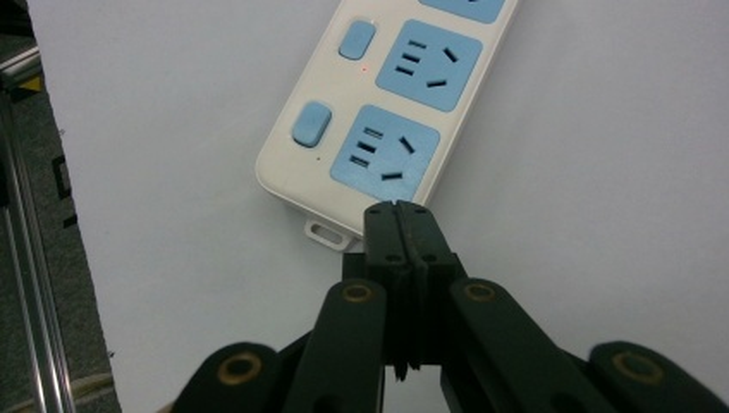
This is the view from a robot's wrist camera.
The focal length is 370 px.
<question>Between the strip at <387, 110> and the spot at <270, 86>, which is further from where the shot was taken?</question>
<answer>The spot at <270, 86>.</answer>
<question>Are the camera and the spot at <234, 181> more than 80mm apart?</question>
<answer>Yes.</answer>
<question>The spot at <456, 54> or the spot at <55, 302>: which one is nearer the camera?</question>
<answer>The spot at <456, 54>.</answer>
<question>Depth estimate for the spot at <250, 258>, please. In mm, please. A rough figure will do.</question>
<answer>176mm.</answer>
